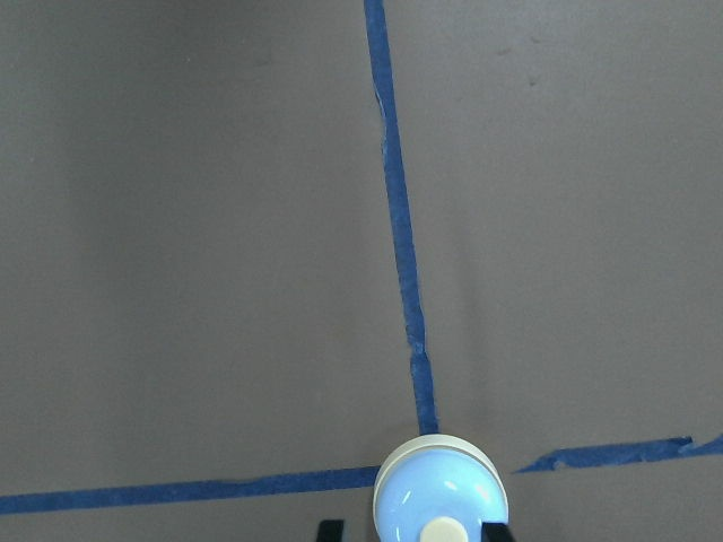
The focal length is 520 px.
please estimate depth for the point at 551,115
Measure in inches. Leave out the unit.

10.2

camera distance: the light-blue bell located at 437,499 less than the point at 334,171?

yep

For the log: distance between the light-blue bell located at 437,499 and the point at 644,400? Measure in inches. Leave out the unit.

4.5

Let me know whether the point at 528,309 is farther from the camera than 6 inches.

yep

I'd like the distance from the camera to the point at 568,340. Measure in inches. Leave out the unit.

10.1

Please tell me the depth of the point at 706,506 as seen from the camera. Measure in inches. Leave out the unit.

9.8

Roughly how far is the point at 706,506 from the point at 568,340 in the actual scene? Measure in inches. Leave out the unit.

4.0

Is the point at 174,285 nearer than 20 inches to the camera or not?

yep

